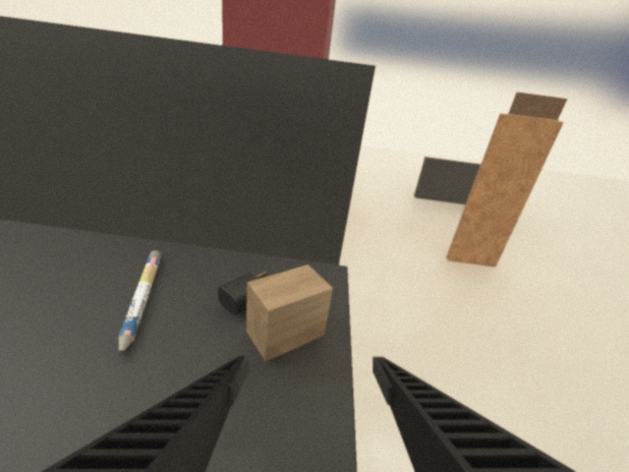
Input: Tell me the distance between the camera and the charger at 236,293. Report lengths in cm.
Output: 25.9
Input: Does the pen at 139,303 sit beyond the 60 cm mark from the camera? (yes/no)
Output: No.
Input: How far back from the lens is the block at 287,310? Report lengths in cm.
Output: 21.7
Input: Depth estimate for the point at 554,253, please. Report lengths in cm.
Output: 213.0
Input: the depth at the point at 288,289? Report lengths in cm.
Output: 22.7
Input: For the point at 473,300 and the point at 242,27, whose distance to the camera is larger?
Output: point at 473,300
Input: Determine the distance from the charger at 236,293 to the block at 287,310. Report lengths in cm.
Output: 6.2
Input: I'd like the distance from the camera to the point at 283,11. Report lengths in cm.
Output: 130.8
